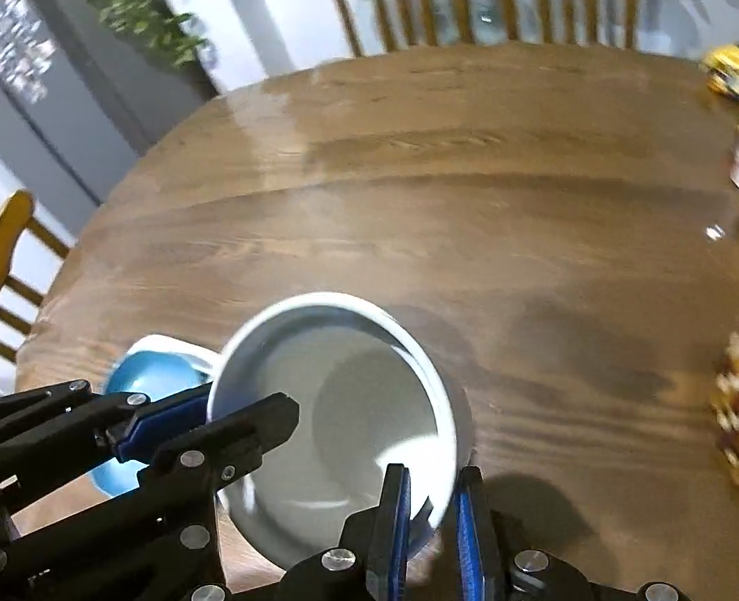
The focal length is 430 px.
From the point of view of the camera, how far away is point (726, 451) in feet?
0.606

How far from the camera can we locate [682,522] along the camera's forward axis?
0.175 m

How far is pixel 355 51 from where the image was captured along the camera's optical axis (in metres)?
1.156

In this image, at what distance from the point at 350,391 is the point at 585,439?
161 mm

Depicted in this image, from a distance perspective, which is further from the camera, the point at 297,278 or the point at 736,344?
the point at 297,278

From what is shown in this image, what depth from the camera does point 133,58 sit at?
1.091 m

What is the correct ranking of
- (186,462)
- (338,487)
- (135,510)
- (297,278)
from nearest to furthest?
1. (135,510)
2. (186,462)
3. (338,487)
4. (297,278)

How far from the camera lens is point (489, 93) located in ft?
1.508

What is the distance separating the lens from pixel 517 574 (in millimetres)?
66

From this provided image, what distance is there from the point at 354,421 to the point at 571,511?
5.91 inches

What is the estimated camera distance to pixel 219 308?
1.266ft

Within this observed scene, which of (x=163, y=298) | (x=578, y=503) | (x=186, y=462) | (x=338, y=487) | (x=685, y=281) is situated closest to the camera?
(x=186, y=462)

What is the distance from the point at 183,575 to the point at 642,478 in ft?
0.802

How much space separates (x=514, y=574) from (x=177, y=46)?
1.627 metres

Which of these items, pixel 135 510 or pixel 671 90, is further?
pixel 671 90

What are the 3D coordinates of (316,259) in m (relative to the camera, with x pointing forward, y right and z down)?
(0.378, -0.047, -0.036)

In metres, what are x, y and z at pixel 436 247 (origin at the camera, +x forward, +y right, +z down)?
(0.344, 0.054, -0.044)

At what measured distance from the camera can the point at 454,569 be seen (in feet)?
0.679

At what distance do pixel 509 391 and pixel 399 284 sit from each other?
0.122m

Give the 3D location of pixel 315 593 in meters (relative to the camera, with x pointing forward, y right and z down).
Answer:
(0.064, -0.011, 0.051)

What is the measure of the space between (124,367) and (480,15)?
1330 millimetres

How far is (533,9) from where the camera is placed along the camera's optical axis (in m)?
0.955
